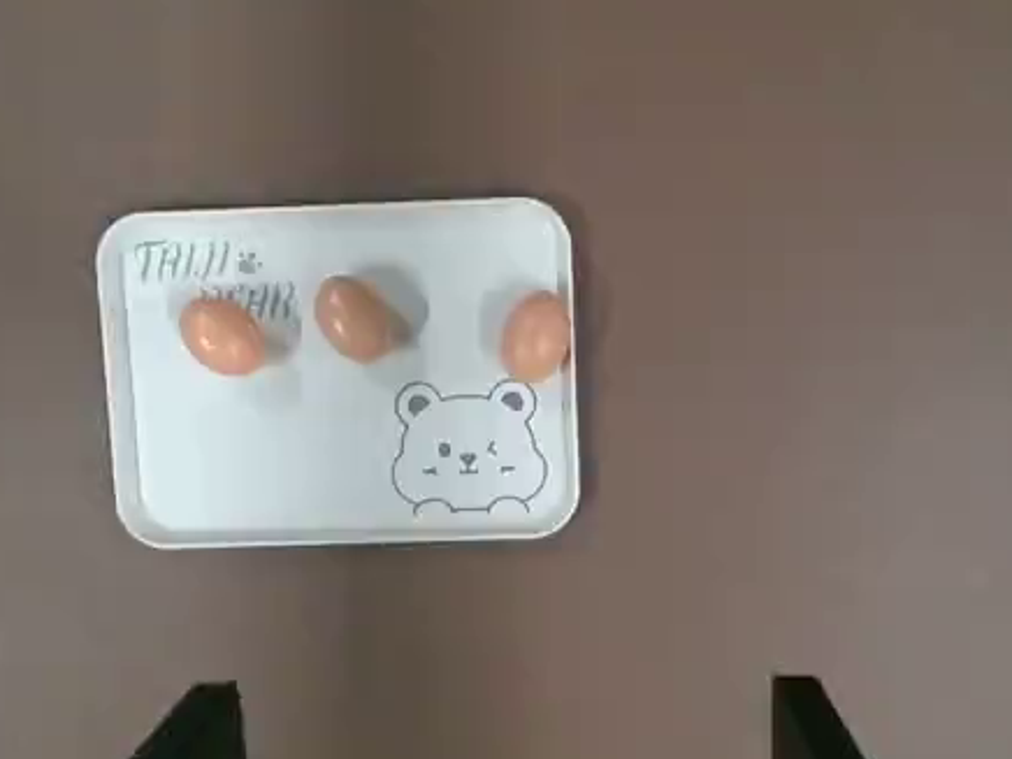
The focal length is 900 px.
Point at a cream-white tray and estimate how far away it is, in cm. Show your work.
Location: (342, 470)
Opposite edges: (108, 381), (577, 366)
Apparent size = √((577 − 108)² + (381 − 366)²) = 469 px
True size ≈ 31.2 cm
Depth = focal length × true size ÷ apparent size = 900 × 31.2 ÷ 469 = 59.9 cm
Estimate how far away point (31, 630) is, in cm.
61.4
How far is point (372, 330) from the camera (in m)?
0.558
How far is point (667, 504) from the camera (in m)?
0.596
